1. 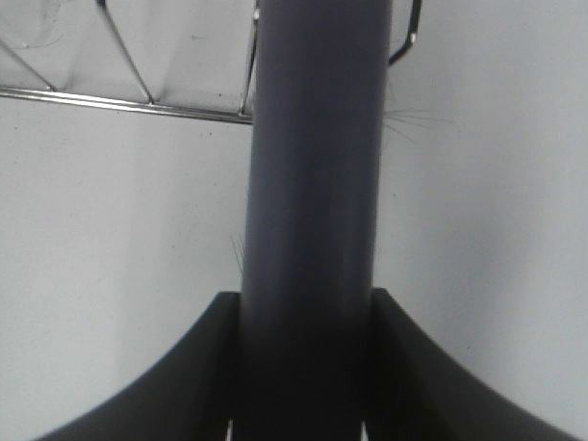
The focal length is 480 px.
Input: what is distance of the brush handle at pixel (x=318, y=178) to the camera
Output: 9.5 centimetres
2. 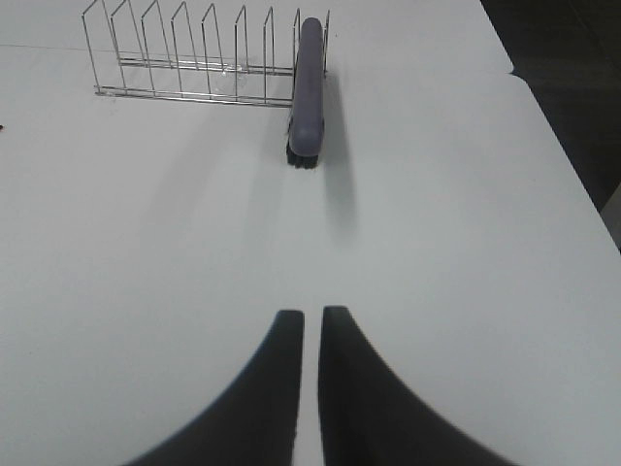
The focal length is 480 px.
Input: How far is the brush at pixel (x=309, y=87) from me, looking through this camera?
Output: 46.7 centimetres
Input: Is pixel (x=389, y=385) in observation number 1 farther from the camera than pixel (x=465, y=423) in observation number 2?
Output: no
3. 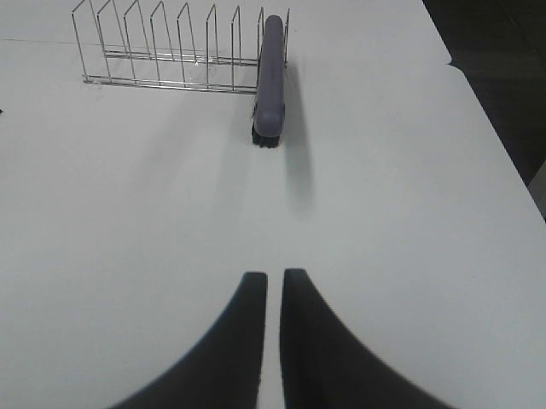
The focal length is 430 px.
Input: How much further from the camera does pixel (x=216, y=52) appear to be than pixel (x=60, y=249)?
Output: 29.3 centimetres
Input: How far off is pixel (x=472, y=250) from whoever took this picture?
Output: 44.7 centimetres
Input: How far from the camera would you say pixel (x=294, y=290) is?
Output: 10.2 centimetres
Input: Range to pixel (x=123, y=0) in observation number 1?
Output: 21.3 centimetres
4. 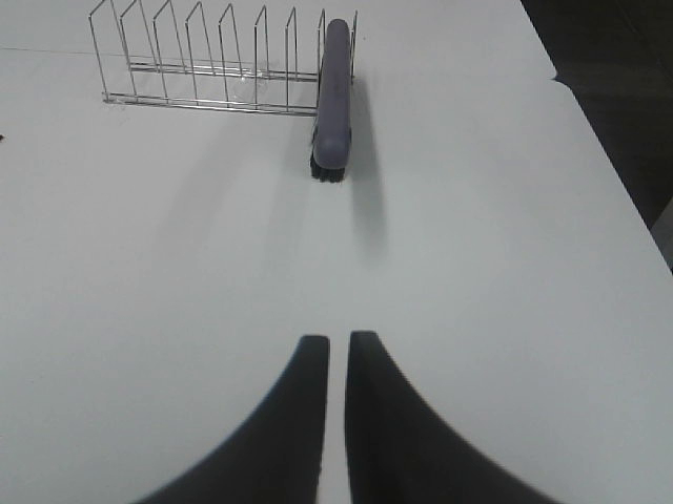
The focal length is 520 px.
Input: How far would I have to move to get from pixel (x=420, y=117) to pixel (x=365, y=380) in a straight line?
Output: 59.1 centimetres
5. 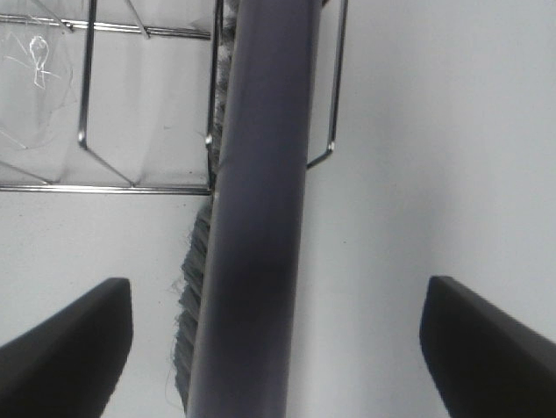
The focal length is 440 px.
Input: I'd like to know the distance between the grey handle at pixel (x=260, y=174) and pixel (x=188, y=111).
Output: 11.1 centimetres
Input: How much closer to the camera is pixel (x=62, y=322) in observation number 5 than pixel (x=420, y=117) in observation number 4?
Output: 56.0 centimetres
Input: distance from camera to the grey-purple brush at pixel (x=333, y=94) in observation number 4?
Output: 46.5 centimetres
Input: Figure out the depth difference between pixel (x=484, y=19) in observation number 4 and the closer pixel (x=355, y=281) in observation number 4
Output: 39.7 centimetres
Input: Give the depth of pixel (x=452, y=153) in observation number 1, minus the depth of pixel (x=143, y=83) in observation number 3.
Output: -41.1 centimetres
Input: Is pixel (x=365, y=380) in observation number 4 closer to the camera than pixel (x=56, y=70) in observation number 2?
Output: yes
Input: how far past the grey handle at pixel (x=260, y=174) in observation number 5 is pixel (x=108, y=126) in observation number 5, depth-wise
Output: 8.7 centimetres
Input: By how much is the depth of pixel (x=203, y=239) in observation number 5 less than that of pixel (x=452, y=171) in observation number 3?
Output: 29.5 centimetres
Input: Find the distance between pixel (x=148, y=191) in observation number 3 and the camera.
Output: 49.1 centimetres
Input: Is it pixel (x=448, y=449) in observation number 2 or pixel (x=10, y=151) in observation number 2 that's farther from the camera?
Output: pixel (x=10, y=151) in observation number 2
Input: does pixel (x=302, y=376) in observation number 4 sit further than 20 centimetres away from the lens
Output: no
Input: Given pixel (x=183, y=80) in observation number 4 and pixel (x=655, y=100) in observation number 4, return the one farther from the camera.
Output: pixel (x=655, y=100) in observation number 4
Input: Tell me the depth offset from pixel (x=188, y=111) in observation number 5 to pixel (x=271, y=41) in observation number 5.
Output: -9.0 centimetres
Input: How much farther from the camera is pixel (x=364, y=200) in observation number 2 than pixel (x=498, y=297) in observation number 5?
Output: 25.4 centimetres
